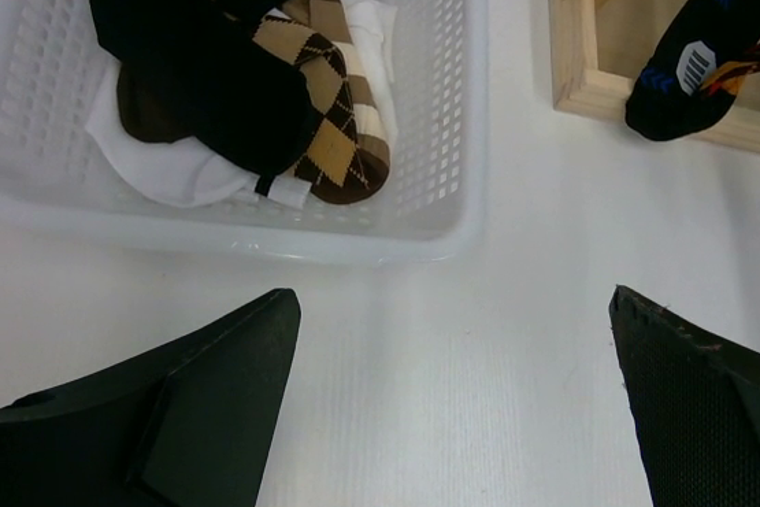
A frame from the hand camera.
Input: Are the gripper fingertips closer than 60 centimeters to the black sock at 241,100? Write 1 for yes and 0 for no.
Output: 1
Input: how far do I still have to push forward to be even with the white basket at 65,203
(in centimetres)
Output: 9.6 centimeters.
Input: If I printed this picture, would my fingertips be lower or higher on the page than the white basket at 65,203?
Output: Lower.
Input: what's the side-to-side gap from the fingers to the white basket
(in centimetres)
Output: 19.0 centimeters left.
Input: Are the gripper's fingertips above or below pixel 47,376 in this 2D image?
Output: Above.
